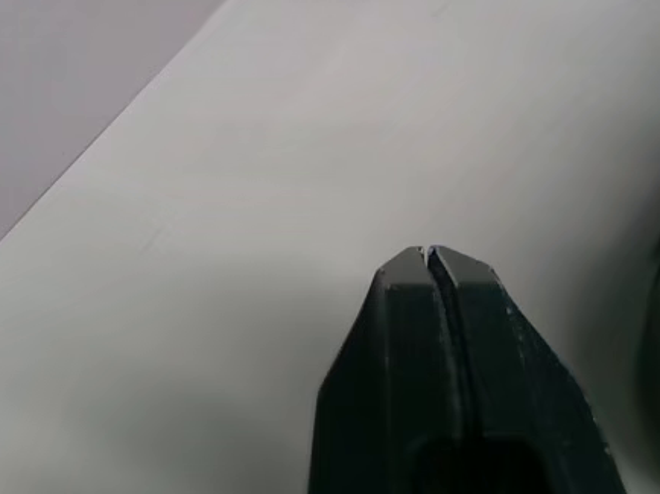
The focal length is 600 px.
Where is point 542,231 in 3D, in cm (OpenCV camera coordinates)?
(4.5, -0.3, 12.6)

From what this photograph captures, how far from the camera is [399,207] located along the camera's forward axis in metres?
0.138

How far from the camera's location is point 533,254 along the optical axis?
0.404 feet

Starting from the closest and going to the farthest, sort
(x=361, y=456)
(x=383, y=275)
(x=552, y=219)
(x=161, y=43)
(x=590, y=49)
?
(x=361, y=456) → (x=383, y=275) → (x=552, y=219) → (x=590, y=49) → (x=161, y=43)

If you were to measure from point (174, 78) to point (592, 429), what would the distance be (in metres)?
0.161

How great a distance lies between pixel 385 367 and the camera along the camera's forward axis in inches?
2.54

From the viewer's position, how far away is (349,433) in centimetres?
6.0

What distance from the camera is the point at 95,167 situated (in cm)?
16.8

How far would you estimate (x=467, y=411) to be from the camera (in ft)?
0.203

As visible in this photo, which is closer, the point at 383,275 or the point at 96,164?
the point at 383,275

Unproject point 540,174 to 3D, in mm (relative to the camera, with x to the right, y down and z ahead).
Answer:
(48, -17, 135)

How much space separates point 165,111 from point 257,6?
0.051 m

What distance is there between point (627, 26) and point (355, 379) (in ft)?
0.459

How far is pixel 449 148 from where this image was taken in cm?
14.5

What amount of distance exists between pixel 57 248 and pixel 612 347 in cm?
12.9

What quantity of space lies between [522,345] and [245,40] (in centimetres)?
15.1

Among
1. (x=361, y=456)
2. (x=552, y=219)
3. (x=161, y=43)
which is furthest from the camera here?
(x=161, y=43)

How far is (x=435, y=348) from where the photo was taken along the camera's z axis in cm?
6.7

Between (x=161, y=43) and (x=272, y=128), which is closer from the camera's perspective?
(x=272, y=128)

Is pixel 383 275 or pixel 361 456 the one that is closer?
pixel 361 456

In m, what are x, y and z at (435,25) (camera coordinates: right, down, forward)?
(0.031, -0.066, 0.175)

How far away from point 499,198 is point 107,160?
0.347 ft

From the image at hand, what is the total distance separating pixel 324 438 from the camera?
61 millimetres
